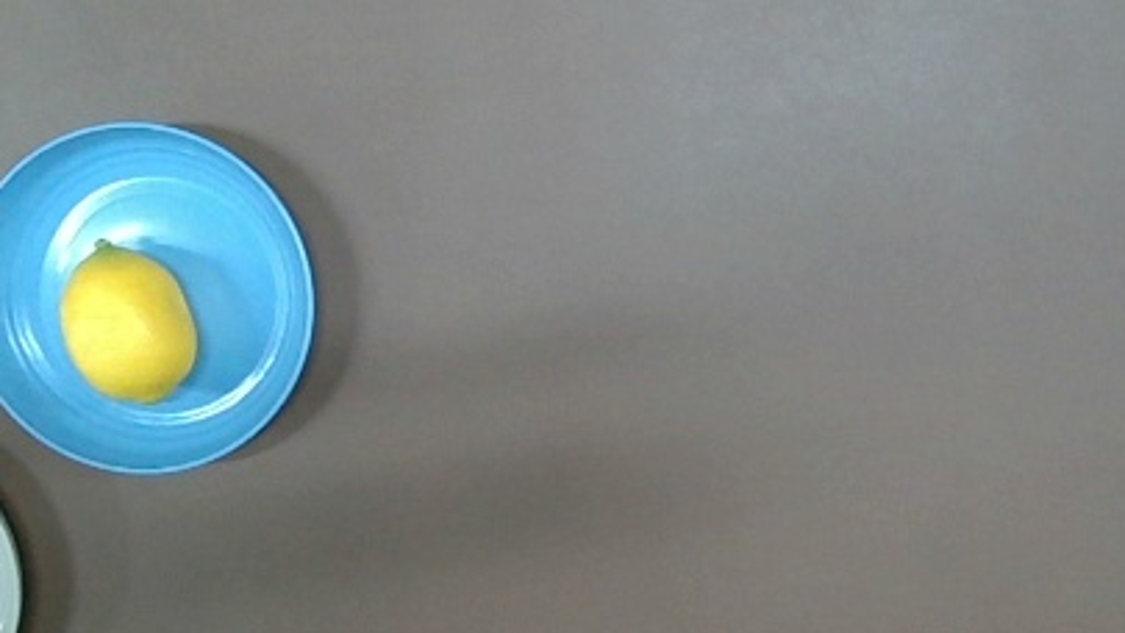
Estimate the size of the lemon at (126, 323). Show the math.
Actual size ≈ 7.8 cm
Opposite edges: (76, 273), (182, 379)
Size in pixels = √((182 - 76)² + (379 - 273)²) = 150 px
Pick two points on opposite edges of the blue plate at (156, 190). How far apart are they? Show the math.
Actual size ≈ 19.8 cm
Opposite edges: (137, 123), (137, 473)
Size in pixels = 473 - 123 = 350 px
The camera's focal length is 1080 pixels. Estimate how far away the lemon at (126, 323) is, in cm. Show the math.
Depth = focal length · actual size / size in pixels = 1080 · 7.8 / 150 = 56.2 cm
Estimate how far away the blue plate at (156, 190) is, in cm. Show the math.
Depth = focal length · actual size / size in pixels = 1080 · 19.8 / 350 = 61.1 cm
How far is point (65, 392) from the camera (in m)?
0.614
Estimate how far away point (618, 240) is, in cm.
61.9
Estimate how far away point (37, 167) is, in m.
0.597
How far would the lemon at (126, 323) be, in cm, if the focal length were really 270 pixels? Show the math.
Depth = focal length · actual size / size in pixels = 270 · 7.8 / 150 = 14.0 cm
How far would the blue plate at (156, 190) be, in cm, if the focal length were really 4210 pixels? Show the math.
Depth = focal length · actual size / size in pixels = 4210 · 19.8 / 350 = 238.2 cm
